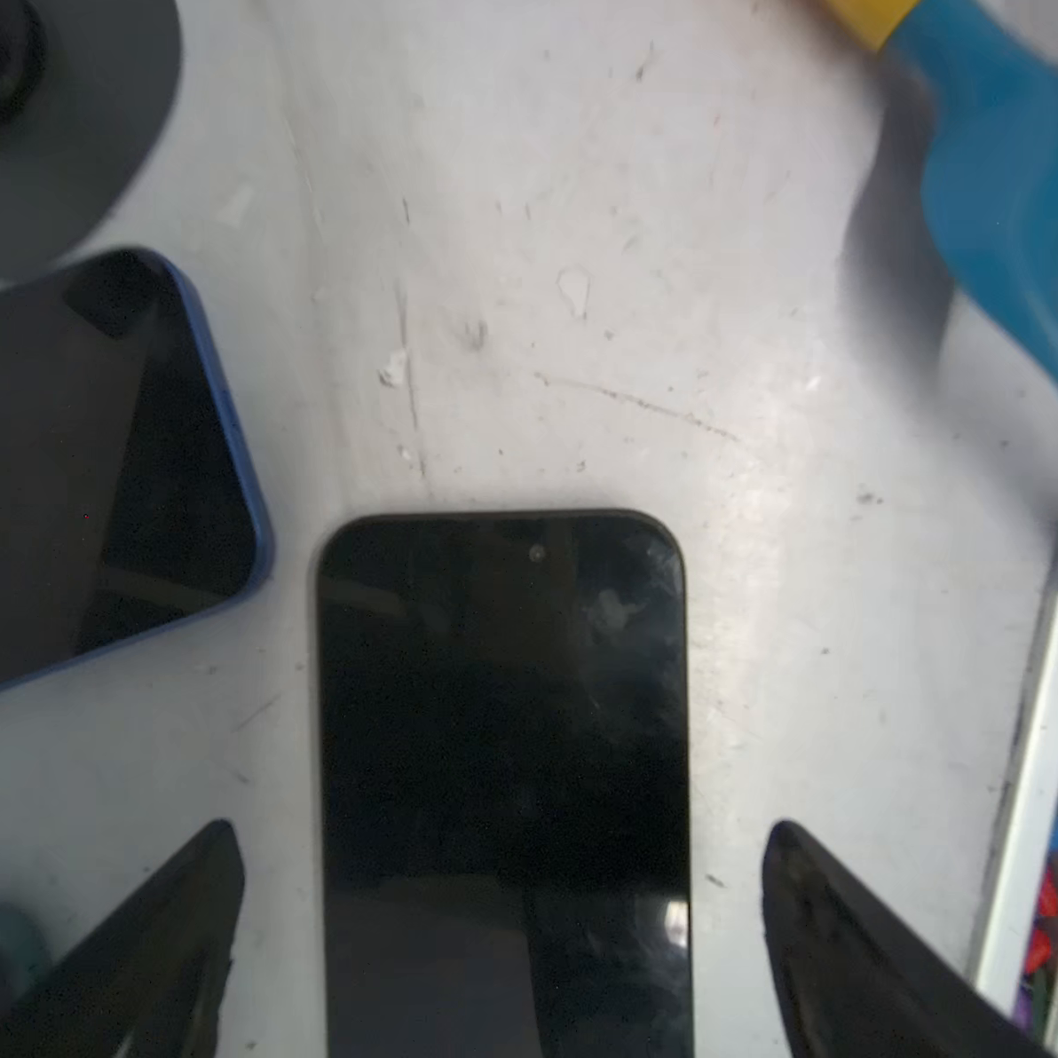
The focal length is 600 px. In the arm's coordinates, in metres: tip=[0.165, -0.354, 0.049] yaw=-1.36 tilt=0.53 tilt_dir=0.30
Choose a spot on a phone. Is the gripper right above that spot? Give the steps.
Phone: pixel (507, 874)
Going straight down, the gripper lands at: (509, 797)
Error right in the picture ≈ 0.000 m
Error up in the picture ≈ -0.014 m
Picture right, in the arm's axes = (cos(yaw), sin(yaw)) = (cos(-1.36), sin(-1.36)) = (0.209, -0.978)
Picture up, in the arm's axes = (-sin(yaw), cos(yaw)) = (0.978, 0.209)
Move = error right × picture right + error up × picture up = 0.000 × (0.209, -0.978) + (-0.014) × (0.978, 0.209) = (-0.014, -0.003) m
Goal = tip + move = (0.165, -0.354) + (-0.014, -0.003) = (0.151, -0.357) m
Length of the move = √((-0.014)² + (-0.003)²) = 0.014 m
Lined up (within 0.02 m)? 0.014 < 0.02, so yes
